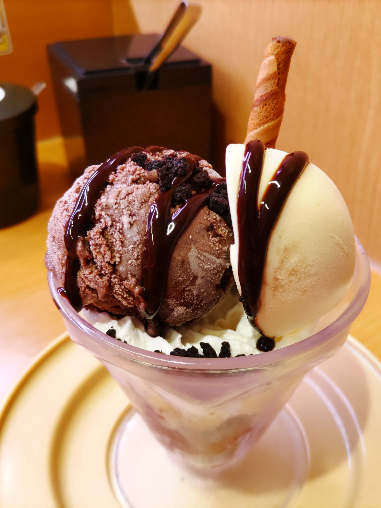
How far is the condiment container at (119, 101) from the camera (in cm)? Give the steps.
Edges: (56, 106), (212, 106)
Real size ≈ 10.7 cm
Apparent size = 212 − 56 = 156 px
Focal length ≈ 510 px
Distance from the camera = focal length × real size / apparent size = 510 × 10.7 / 156 = 35.0 cm
